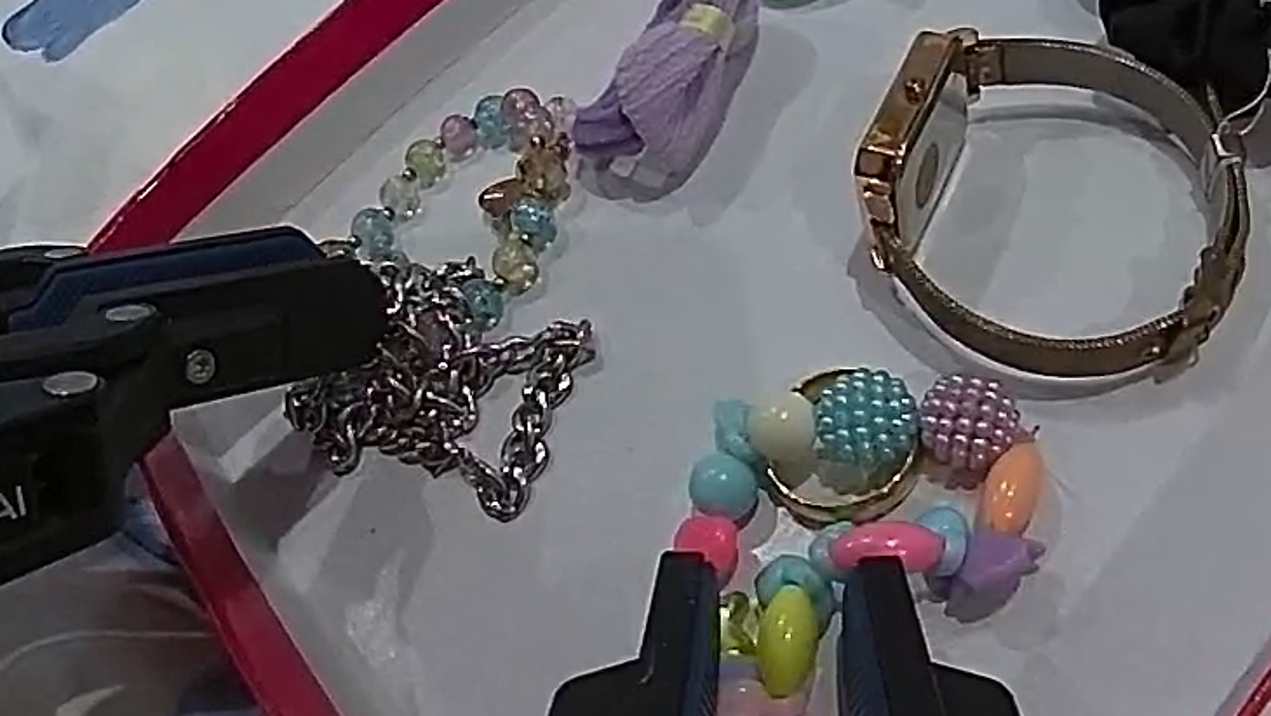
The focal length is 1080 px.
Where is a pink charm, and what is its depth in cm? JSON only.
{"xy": [878, 540], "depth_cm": 12.7}
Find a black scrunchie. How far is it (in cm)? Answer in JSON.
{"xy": [1177, 6], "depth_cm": 15.8}
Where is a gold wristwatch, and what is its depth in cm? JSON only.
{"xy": [916, 140], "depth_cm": 15.7}
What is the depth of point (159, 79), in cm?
25.1
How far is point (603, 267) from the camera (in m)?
0.19
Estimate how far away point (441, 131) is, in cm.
21.3
